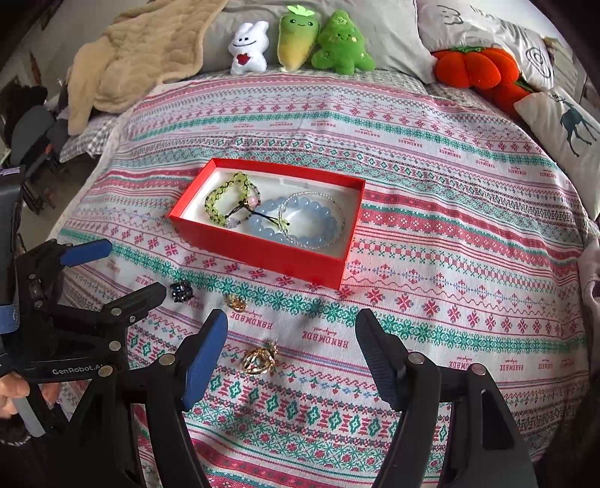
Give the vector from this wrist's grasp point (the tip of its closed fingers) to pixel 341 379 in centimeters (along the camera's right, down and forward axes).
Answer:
(4.0, 6.9, 4.1)

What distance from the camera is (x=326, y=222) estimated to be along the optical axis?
0.208 m

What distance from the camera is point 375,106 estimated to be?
12.92 inches

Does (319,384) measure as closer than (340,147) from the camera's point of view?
Yes

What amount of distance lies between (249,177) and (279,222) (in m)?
0.083

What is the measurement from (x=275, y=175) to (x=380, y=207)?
126 millimetres

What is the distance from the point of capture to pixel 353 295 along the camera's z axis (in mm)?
203

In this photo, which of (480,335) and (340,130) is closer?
(480,335)

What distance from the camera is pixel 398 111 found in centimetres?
31.8

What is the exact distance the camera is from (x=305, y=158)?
28.6 centimetres

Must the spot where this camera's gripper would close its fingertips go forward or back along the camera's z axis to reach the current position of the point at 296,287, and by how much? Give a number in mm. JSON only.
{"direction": "forward", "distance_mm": 84}

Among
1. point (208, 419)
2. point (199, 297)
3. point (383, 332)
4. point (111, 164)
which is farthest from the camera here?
point (111, 164)

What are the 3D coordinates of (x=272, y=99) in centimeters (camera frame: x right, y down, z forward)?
(-4.0, -29.7, 37.2)

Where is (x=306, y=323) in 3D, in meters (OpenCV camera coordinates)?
(0.012, 0.062, 0.198)

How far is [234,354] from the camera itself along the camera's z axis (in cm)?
18.9

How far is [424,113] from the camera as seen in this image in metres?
0.306

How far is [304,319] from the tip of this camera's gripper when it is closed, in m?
0.076

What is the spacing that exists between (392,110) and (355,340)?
1.224ft

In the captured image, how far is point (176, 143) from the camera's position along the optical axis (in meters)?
0.341

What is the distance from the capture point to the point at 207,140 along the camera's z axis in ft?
1.095

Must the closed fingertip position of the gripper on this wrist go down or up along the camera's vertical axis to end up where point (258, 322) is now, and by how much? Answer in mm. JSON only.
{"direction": "down", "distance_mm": 29}

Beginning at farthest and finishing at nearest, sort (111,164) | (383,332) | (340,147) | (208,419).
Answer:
(111,164)
(340,147)
(208,419)
(383,332)

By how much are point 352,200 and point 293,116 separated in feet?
0.787

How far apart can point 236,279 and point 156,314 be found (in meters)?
0.100

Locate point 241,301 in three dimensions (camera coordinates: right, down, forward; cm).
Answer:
(-5.0, 4.6, 21.5)

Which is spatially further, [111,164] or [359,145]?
[111,164]

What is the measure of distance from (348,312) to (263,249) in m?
0.092
